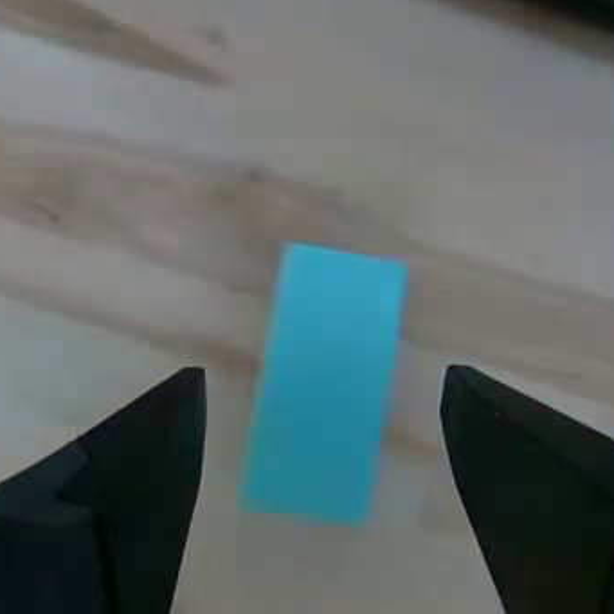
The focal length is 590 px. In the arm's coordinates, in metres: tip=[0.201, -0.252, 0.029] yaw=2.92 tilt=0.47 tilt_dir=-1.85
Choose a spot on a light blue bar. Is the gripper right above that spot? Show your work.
Light blue bar: at (323, 380)
Going straight down, the gripper lands at: (313, 387)
Offset right in the picture ≈ 0.003 m
Offset up in the picture ≈ 0.002 m
Picture right, in the arm's axes = (cos(yaw), sin(yaw)) = (cos(2.92), sin(2.92)) = (-0.976, 0.220)
Picture up, in the arm's axes = (-sin(yaw), cos(yaw)) = (-0.220, -0.976)
Move = offset right × picture right + offset up × picture up = 0.003 × (-0.976, 0.220) + 0.002 × (-0.220, -0.976) = (-0.003, -0.001) m
New position = tip + move = (0.201, -0.252) + (-0.003, -0.001) = (0.198, -0.253) m
Length of the move = √((-0.003)² + (-0.001)²) = 0.003 m
Lined up (within 0.02 m)? 0.003 < 0.02, so yes
